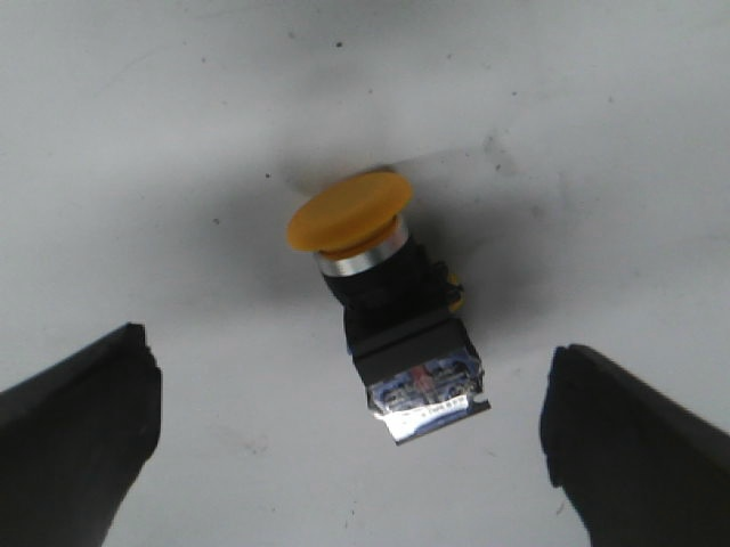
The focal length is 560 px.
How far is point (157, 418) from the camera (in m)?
0.101
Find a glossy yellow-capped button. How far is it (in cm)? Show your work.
Position in the image: (350, 215)
Endpoints: (288, 237), (412, 191)
Apparent size = sqrt((412 - 288)^2 + (237 - 191)^2) = 132 px
Physical size ≈ 3.7 cm
Distance = focal length * physical size / apparent size = 560 * 3.7 / 132 = 15.7 cm
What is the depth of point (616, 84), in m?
0.172
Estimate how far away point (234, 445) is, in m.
0.206
